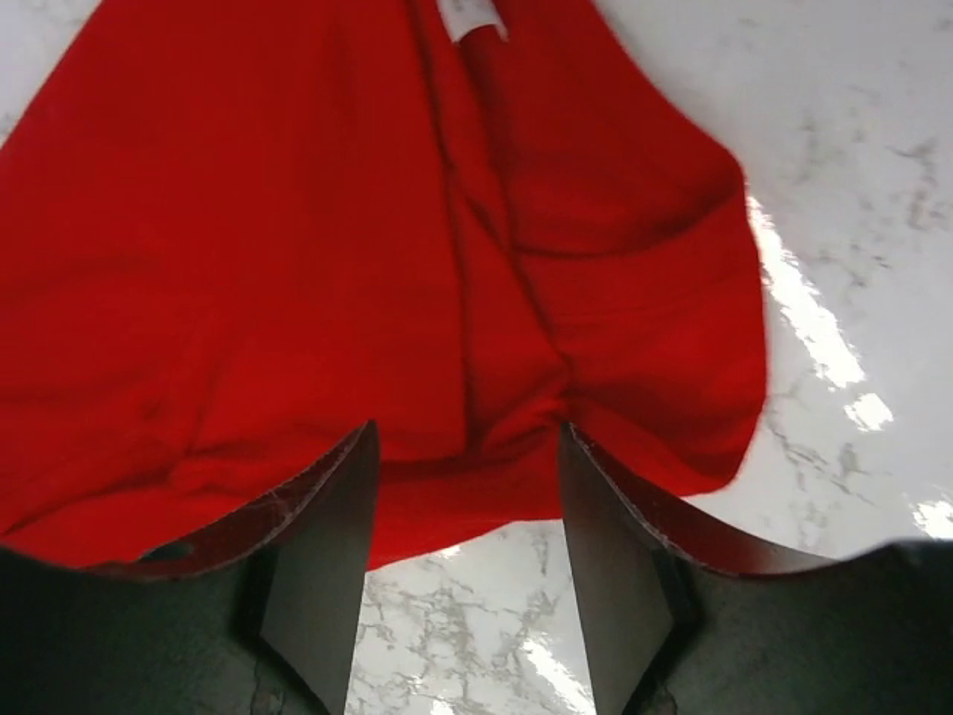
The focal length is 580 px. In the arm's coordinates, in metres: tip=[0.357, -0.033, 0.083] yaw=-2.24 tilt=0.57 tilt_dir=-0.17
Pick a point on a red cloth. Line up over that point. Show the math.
Red cloth: at (303, 219)
Going straight down, the gripper lands at: (520, 355)
Gap right in the picture ≈ -0.080 m
Gap up in the picture ≈ 0.045 m
Picture right, in the arm's axes = (cos(yaw), sin(yaw)) = (cos(-2.24), sin(-2.24)) = (-0.620, -0.784)
Picture up, in the arm's axes = (-sin(yaw), cos(yaw)) = (0.784, -0.620)
Move = gap right × picture right + gap up × picture up = -0.080 × (-0.620, -0.784) + 0.045 × (0.784, -0.620) = (0.085, 0.035) m
New position = tip + move = (0.357, -0.033) + (0.085, 0.035) = (0.442, 0.002) m
Distance to move = √(0.085² + 0.035²) = 0.092 m
Lined up before moving (within 0.02 m)? 0.092 ≥ 0.02, so no
